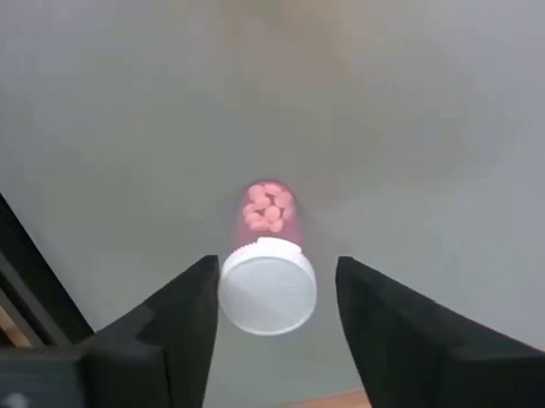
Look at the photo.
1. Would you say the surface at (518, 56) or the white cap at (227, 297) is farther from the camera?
The surface at (518, 56) is the more distant one.
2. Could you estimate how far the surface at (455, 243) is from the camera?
The surface at (455, 243) sits about 15.1 cm away.
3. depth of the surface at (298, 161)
I'd say 13.9 cm.
